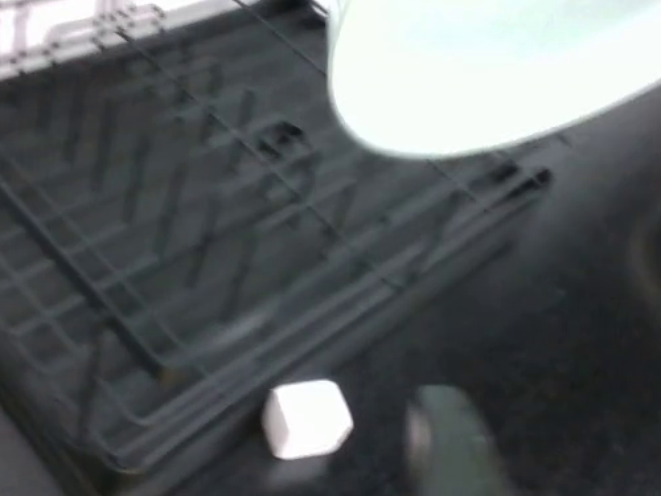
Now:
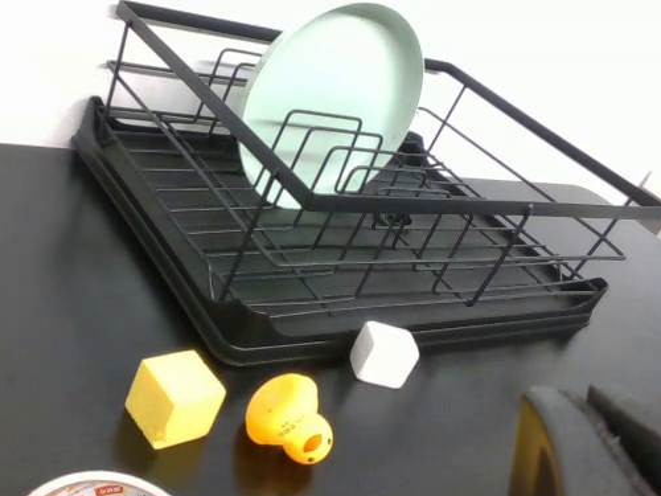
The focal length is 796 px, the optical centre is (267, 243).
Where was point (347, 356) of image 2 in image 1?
[259, 424]
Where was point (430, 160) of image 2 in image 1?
[316, 11]
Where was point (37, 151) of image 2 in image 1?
out of view
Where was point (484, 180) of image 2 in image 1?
hidden
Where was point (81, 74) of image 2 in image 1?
out of view
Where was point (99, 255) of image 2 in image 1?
out of view
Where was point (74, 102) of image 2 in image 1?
out of view
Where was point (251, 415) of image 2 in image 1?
out of view
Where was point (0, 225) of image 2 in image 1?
out of view
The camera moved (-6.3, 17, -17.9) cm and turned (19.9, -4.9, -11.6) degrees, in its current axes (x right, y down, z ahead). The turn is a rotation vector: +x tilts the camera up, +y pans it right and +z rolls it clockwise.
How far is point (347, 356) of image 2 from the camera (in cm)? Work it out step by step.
Same point in image 1: (259, 424)
Lens distortion: small
Without the rotation = (259, 424) rotated by (-19.9, 4.9, 11.6) degrees = (258, 753)
Parallax in y = 753 - 356 = 397 px
Pixels from centre = 753 - 243 = 510 px
Depth = (focal length × move down - pixels from centre × move ahead) / parallax = (796 × 17 - 510 × (-17.9)) / 397 = (13532 - (-9129)) / 397 = 22661 / 397 = 57.1 cm
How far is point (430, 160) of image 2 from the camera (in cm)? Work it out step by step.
Same point in image 1: (316, 11)
Lens distortion: small
Without the rotation = (316, 11) rotated by (-19.9, 4.9, 11.6) degrees = (399, 312)
Parallax in y = 312 - 160 = 152 px
Pixels from centre = 312 - 243 = 69 px
Depth = (focal length × move down - pixels from centre × move ahead) / parallax = (796 × 17 - 69 × (-17.9)) / 152 = (13532 - (-1235.1)) / 152 = 14767.1 / 152 = 97.2 cm
